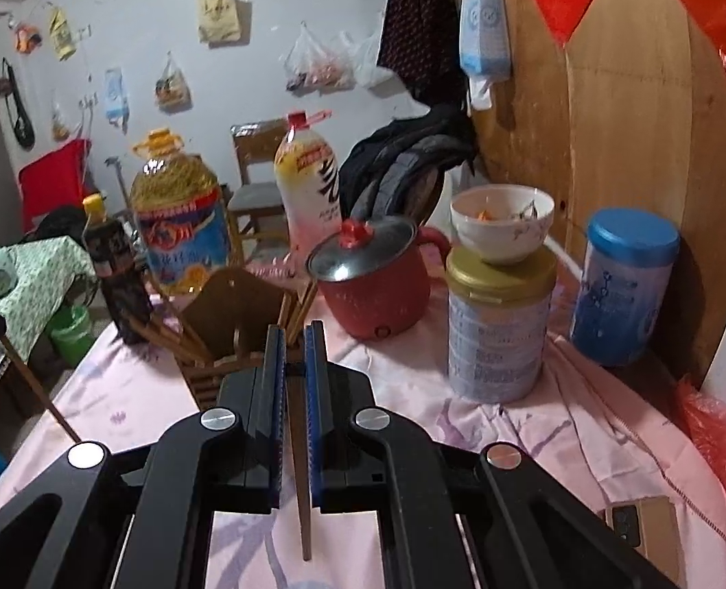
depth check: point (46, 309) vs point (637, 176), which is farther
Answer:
Point (46, 309), it's more distant.
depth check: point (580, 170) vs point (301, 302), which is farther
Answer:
Point (580, 170), it's more distant.
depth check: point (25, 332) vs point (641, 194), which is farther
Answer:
Point (25, 332), it's more distant.
